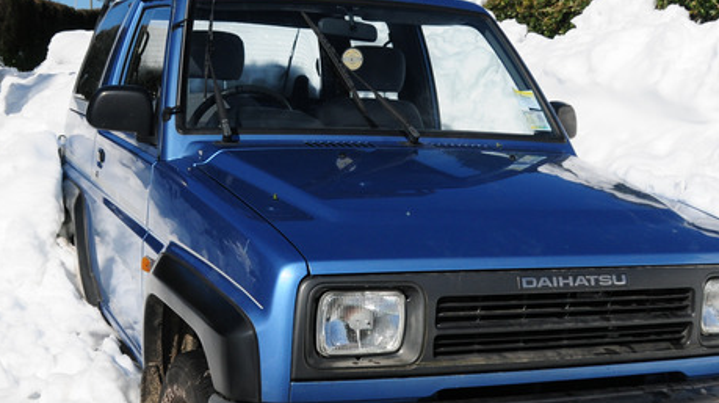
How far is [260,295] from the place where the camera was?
2481mm

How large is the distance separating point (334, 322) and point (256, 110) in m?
1.39

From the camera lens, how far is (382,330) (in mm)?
2538

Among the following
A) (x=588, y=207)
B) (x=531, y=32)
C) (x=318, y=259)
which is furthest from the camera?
(x=531, y=32)

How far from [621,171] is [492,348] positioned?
3886 millimetres

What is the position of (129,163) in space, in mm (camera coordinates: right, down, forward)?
(-892, -144, 3923)

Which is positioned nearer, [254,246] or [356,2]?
[254,246]

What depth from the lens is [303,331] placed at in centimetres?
244

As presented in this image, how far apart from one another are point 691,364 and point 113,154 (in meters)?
2.50

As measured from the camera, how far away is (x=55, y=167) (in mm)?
5786

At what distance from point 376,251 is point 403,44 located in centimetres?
197

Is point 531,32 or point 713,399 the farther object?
point 531,32

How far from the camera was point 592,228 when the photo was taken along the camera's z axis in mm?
2836

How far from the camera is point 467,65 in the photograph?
14.4 feet

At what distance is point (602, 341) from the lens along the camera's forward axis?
275cm

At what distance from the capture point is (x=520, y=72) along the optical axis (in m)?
4.23

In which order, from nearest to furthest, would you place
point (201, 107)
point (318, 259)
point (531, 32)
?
point (318, 259) → point (201, 107) → point (531, 32)

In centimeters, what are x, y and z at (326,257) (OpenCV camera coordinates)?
(-8, 14, 246)

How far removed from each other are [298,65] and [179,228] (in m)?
1.13

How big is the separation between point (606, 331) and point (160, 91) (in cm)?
188

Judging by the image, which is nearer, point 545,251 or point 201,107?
point 545,251

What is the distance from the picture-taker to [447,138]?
3.76 metres

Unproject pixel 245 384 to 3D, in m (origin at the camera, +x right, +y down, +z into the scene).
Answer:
(-0.28, 0.45, 2.48)
